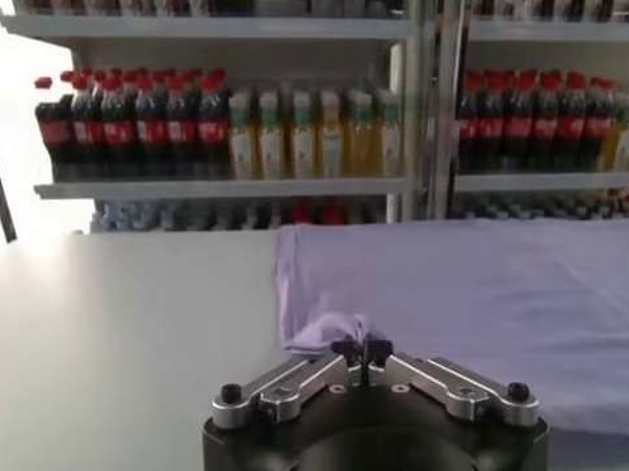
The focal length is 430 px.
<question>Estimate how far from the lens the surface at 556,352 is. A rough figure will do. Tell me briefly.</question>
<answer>Depth: 329 millimetres.</answer>
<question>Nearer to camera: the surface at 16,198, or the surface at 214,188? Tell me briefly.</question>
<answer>The surface at 214,188 is nearer.</answer>
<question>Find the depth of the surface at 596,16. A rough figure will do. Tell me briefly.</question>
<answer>I'd say 1008 millimetres.</answer>
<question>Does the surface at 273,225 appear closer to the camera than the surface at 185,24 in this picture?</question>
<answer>no</answer>
